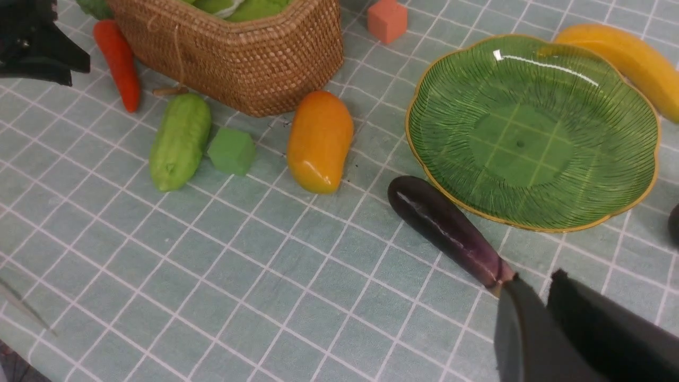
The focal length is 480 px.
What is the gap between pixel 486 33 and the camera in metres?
0.626

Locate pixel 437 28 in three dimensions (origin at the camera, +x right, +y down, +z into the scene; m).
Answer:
(0.116, -0.225, 0.637)

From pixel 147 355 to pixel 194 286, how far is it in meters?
0.072

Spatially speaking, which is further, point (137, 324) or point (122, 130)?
point (122, 130)

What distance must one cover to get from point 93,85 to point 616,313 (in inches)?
26.45

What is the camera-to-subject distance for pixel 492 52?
55.9 centimetres

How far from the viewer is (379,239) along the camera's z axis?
483mm

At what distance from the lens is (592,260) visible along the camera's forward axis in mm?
459

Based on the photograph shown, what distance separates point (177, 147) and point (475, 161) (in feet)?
1.039

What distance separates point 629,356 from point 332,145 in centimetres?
42.0

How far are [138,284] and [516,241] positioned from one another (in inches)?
14.71

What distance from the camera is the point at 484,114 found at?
557 millimetres

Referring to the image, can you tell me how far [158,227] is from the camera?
0.505 meters

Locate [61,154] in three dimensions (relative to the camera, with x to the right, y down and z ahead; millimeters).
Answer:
(-337, -53, 566)

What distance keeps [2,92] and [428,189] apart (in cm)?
56.9

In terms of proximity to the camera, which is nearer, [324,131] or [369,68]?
[324,131]

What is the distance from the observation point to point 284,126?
56.0 centimetres

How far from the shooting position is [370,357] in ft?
1.401

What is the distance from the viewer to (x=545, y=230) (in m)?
0.435

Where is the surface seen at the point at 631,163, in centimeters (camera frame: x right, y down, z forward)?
(28.5, -3.6, 49.0)

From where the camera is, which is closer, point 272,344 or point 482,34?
point 272,344
